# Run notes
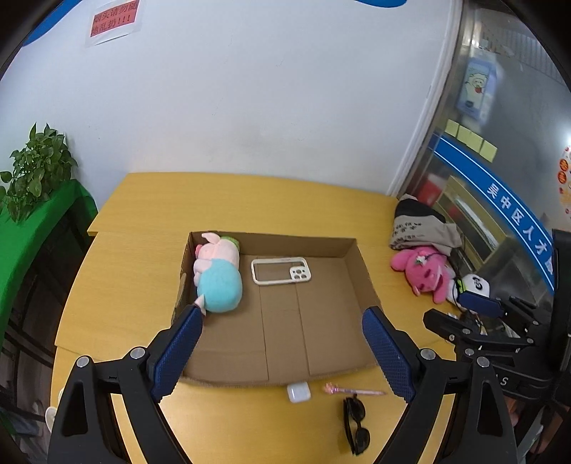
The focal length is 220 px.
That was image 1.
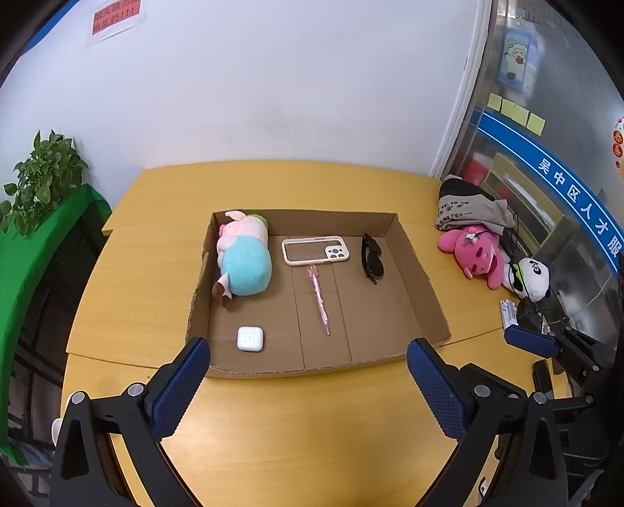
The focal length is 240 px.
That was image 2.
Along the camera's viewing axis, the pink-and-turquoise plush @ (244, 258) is 39.1 centimetres out.
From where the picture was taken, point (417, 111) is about 75.4 centimetres away.
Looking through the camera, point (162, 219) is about 56.1 centimetres away.
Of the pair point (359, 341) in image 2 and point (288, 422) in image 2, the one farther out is point (359, 341) in image 2.
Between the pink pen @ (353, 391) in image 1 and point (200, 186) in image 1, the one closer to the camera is the pink pen @ (353, 391) in image 1.
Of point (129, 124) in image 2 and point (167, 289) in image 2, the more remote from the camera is point (129, 124) in image 2.
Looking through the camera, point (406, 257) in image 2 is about 51.2 centimetres away.
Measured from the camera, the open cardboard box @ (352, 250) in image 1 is 60.0 centimetres away.
